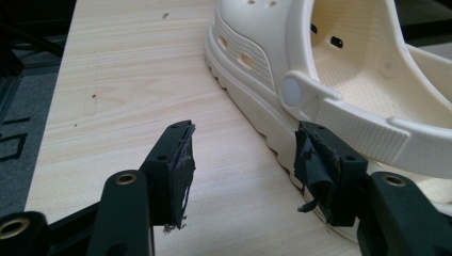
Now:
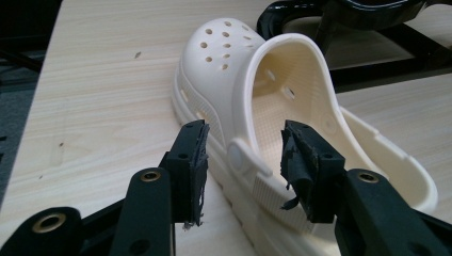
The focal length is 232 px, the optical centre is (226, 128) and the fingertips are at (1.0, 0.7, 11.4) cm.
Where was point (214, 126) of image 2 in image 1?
[261, 68]
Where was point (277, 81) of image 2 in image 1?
[320, 32]
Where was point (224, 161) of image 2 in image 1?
[271, 104]
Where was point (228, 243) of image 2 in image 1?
[275, 193]
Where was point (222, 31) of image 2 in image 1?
out of view
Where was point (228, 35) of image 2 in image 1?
out of view
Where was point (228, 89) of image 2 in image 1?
[280, 22]
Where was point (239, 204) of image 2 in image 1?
[286, 152]
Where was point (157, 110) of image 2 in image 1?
[189, 66]
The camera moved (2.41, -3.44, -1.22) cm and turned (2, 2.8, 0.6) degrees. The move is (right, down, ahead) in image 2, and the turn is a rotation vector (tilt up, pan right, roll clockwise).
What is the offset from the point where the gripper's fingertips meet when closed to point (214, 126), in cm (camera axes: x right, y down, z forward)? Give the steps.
Same point in image 1: (261, 68)
Lens distortion: small
Without the rotation = (261, 68) rotated by (-2, -2.8, -0.6) degrees = (249, 77)
Shift in y = 77 - 126 = -49 px
Pixels from centre = 77 - 128 = -51 px
Depth = (focal length * move down - pixels from centre * move ahead) / shift = (232 * (-3.44) - (-51) * (-1.22)) / (-49) = (-798.08 - 62.22) / (-49) = -860.3 / (-49) = 17.6 cm
Right of the camera = (x - centre x) * depth / focal length = (214 - 226) * 17.6 / 232 = -0.9 cm
Down from the camera = (y - centre y) * depth / focal length = (126 - 128) * 17.6 / 232 = -0.2 cm
Offset = (right, down, depth) - fingertips = (-0.9, -0.2, 17.6) - (1.0, 0.7, 11.4) = (-1.9, -0.9, 6.2) cm
Would the fingertips close on that exact spot? no
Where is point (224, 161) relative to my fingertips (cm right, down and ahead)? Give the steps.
Same point in image 1: (271, 104)
Lens distortion: small
Without the rotation = (271, 104) rotated by (-2, -2.8, -0.6) degrees = (259, 112)
Shift in y = 112 - 161 = -49 px
Pixels from centre = 112 - 128 = -16 px
Depth = (focal length * move down - pixels from centre * move ahead) / shift = (232 * (-3.44) - (-16) * (-1.22)) / (-49) = (-798.08 - 19.52) / (-49) = -817.6 / (-49) = 16.7 cm
Right of the camera = (x - centre x) * depth / focal length = (224 - 226) * 16.7 / 232 = -0.1 cm
Down from the camera = (y - centre y) * depth / focal length = (161 - 128) * 16.7 / 232 = 2.4 cm
Offset = (right, down, depth) - fingertips = (-0.1, 2.4, 16.7) - (1.0, 0.7, 11.4) = (-1.1, 1.7, 5.3) cm
Would the fingertips close on that exact spot? no
